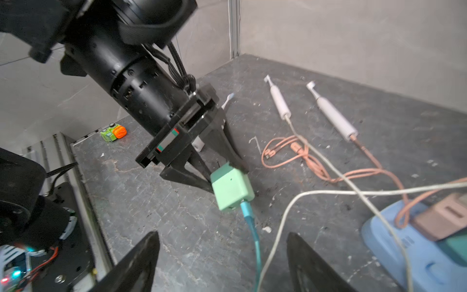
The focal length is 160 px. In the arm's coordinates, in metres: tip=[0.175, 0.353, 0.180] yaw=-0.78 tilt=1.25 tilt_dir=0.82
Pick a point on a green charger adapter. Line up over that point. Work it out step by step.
Green charger adapter: at (232, 189)
Going straight down, the gripper lands at: (236, 286)
Error right in the image ≈ 0.001 m
Error up in the image ≈ 0.066 m
Image right, in the arm's axes = (cos(yaw), sin(yaw)) = (cos(-0.78), sin(-0.78)) = (0.711, -0.703)
Image up, in the arm's axes = (-sin(yaw), cos(yaw)) = (0.703, 0.711)
Move = error right × image right + error up × image up = 0.001 × (0.711, -0.703) + 0.066 × (0.703, 0.711) = (0.047, 0.046) m
New position = tip + move = (0.175, 0.353) + (0.047, 0.046) = (0.222, 0.399) m
Distance to move = √(0.047² + 0.046²) = 0.066 m
Lined up already (within 0.02 m)? 0.066 ≥ 0.02, so no
